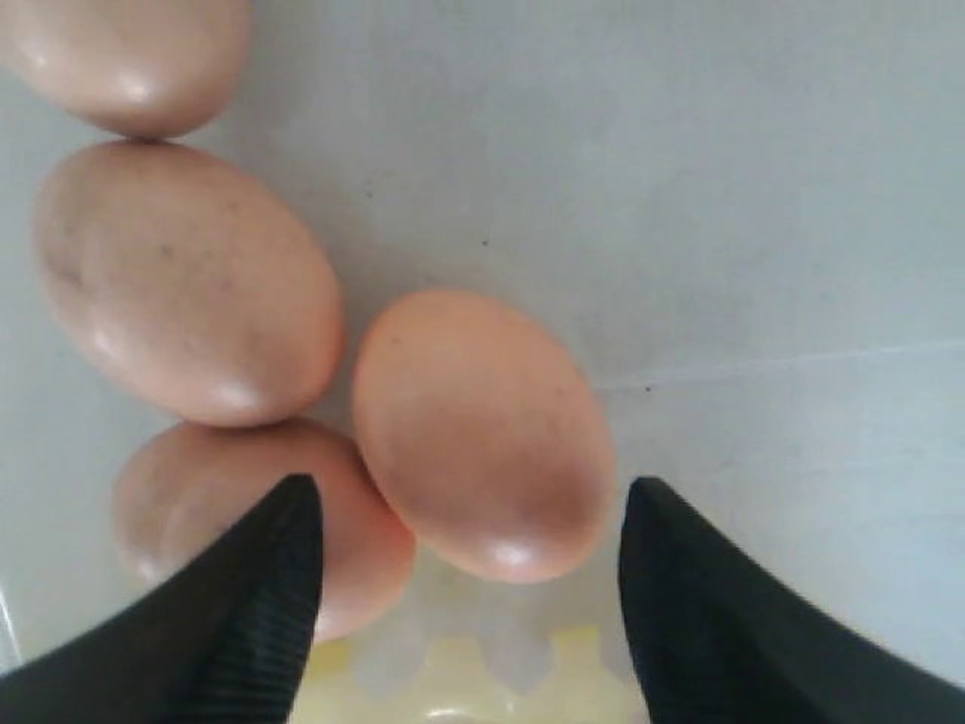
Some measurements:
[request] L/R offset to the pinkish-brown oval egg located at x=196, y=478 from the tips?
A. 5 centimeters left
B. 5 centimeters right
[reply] A
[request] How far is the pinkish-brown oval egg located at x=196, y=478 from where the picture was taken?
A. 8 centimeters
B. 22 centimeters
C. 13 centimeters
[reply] C
